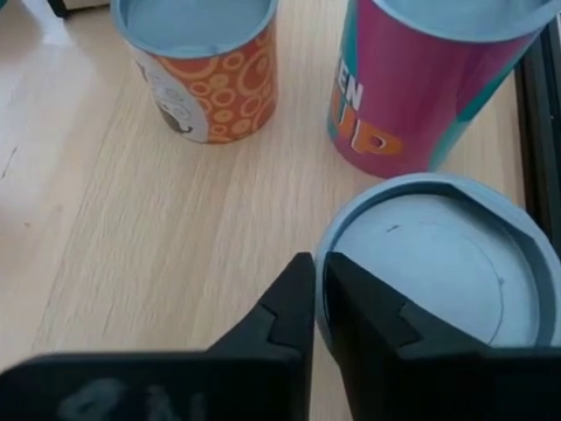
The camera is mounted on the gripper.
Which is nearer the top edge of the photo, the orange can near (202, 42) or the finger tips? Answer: the orange can near (202, 42)
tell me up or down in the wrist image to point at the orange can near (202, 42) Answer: up
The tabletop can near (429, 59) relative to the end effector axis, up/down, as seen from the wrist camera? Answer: up: 58 mm
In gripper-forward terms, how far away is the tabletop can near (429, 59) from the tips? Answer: approx. 23 mm
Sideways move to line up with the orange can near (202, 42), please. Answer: left: 43 mm
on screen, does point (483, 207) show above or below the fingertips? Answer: above
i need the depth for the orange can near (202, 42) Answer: approx. 147 mm
